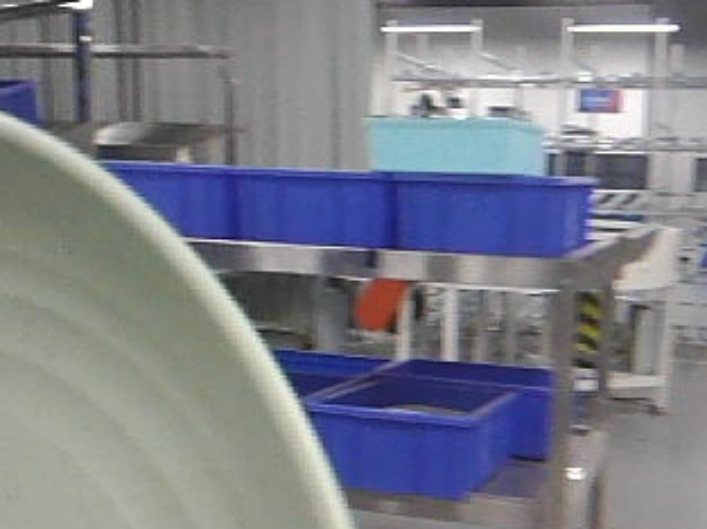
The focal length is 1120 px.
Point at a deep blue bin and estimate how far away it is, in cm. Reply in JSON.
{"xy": [450, 213], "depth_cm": 220.3}
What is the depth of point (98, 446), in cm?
16.5
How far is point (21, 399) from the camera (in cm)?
17.1
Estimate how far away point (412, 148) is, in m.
2.24
